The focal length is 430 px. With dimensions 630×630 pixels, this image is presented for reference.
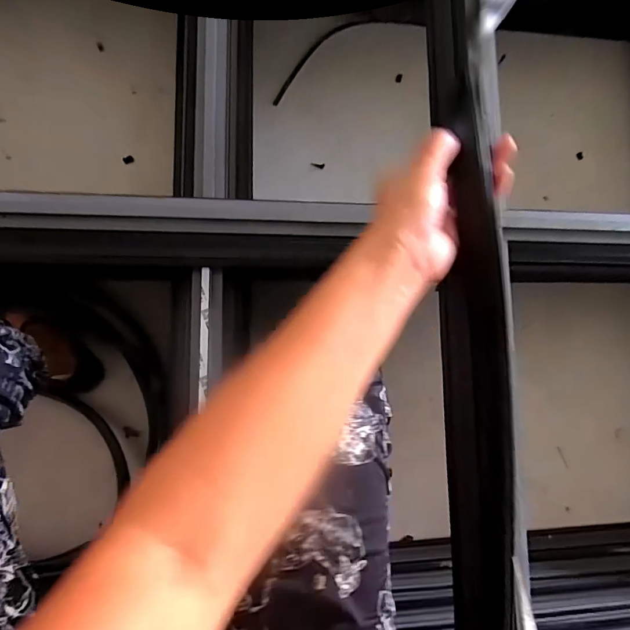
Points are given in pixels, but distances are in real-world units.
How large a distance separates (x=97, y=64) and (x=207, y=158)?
51.6 cm

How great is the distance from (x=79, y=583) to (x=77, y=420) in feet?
2.29

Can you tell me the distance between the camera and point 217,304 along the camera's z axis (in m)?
0.52

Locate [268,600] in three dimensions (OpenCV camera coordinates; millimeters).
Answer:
(-31, 190, 285)

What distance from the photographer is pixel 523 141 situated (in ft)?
3.21

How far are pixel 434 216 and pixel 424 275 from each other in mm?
41

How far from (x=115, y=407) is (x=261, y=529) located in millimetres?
618

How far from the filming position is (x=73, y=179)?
31.42 inches

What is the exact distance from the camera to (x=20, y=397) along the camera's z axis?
1.573ft

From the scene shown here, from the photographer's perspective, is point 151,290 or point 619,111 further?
point 619,111

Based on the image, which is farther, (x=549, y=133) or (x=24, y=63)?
(x=549, y=133)

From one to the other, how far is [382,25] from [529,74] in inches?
13.98

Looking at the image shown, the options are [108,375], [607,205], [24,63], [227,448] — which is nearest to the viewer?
[227,448]

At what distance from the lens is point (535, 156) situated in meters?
0.97

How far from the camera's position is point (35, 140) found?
0.81 meters

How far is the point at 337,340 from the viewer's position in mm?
269

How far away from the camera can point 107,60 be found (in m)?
0.84

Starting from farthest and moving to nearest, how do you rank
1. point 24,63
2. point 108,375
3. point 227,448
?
1. point 24,63
2. point 108,375
3. point 227,448

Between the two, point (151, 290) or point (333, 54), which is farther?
point (333, 54)

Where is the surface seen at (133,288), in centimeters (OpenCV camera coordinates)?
(-33.2, -4.9, 77.9)

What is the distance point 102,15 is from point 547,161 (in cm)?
99.7

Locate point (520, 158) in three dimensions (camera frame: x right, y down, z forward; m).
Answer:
(0.471, -0.358, 0.977)

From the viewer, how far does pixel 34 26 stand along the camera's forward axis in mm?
850
